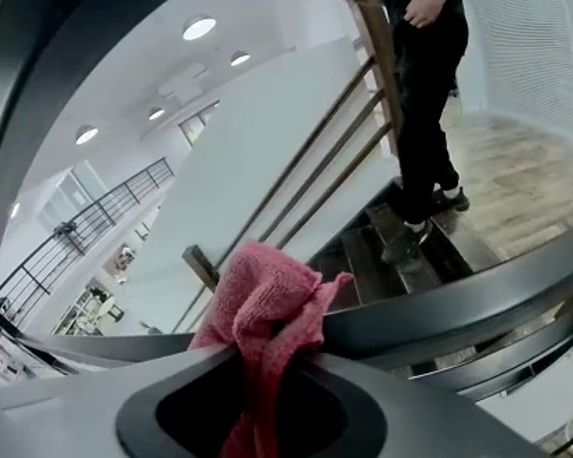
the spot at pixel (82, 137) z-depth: 2563 millimeters
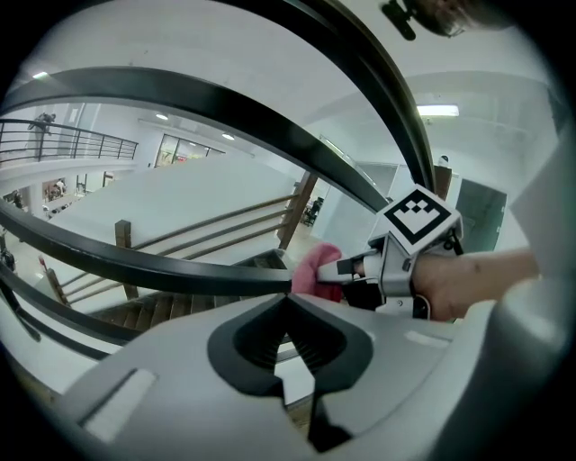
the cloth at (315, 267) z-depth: 206 millimeters
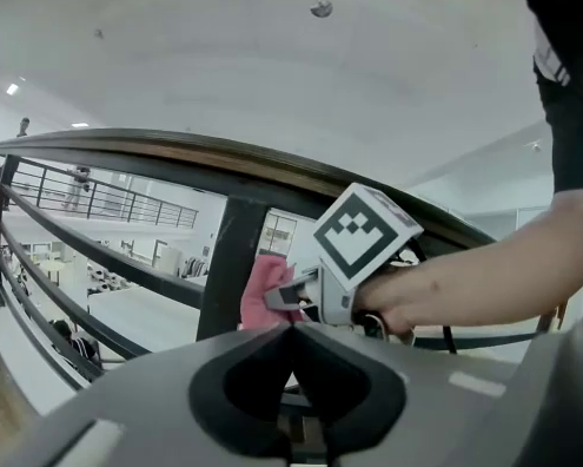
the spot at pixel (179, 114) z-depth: 3372 millimeters
